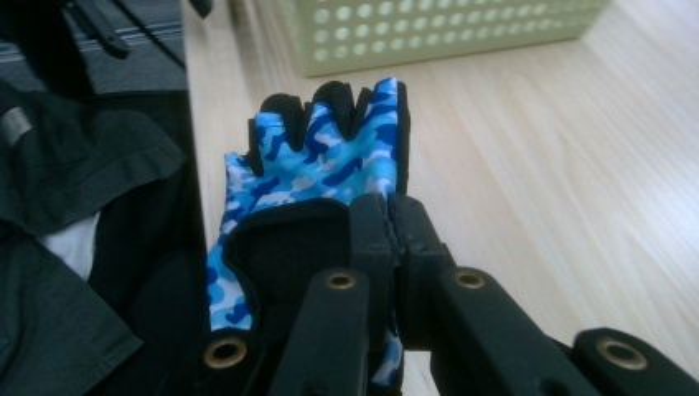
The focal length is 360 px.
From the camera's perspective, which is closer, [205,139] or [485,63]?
[205,139]

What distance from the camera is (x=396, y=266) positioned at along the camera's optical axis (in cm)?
8.1

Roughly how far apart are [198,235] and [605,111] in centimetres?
38.6

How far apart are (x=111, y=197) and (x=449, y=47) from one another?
319 millimetres

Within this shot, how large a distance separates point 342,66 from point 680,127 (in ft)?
0.90

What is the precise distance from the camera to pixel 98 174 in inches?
12.94

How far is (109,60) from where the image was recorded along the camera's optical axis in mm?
1150

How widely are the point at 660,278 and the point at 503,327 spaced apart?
232 millimetres

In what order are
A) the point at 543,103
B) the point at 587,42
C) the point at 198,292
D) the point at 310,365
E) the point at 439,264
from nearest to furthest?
1. the point at 310,365
2. the point at 439,264
3. the point at 543,103
4. the point at 198,292
5. the point at 587,42

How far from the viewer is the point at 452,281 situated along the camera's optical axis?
70 mm

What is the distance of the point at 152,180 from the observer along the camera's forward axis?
33.9 centimetres

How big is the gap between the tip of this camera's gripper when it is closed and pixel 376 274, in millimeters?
37

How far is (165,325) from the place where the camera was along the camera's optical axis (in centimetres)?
28.4

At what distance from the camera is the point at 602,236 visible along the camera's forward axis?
228 millimetres

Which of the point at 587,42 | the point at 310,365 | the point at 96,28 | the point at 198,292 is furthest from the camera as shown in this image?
the point at 587,42

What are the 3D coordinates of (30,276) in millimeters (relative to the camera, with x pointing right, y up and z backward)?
(-246, -61, -275)

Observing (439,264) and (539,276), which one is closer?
(439,264)

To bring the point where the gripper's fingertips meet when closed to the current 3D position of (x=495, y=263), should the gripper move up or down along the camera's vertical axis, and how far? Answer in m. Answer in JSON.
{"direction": "down", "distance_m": 0.033}

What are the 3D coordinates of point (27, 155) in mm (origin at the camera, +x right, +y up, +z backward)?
(-282, 37, -312)

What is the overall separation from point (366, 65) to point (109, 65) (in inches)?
47.28

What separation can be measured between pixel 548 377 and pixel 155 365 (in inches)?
11.66

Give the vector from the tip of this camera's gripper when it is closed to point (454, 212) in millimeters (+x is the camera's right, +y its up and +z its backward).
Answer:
(59, -3, -117)

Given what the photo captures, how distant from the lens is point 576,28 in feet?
1.03

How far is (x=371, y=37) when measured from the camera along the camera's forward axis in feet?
0.85

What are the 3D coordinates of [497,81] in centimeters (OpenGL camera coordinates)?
(12.2, 9.6, -29.4)

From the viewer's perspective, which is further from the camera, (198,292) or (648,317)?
(198,292)

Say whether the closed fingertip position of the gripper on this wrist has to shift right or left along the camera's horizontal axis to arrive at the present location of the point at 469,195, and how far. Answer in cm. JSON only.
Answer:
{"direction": "right", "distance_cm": 7.1}
